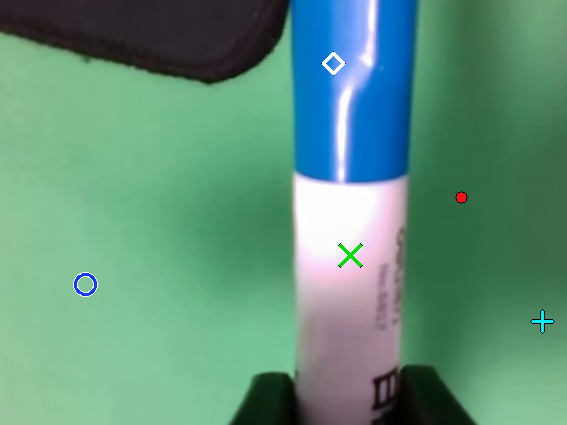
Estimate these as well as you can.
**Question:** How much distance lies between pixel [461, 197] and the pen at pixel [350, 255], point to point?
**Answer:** 8.5 centimeters

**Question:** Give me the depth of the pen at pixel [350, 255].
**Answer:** 9.5 centimeters

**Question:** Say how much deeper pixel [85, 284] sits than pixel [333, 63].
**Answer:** 9.1 centimeters

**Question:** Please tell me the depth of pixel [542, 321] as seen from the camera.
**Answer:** 17.9 centimeters

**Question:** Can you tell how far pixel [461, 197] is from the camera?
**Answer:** 17.2 centimeters

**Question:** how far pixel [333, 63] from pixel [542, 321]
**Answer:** 11.6 centimeters

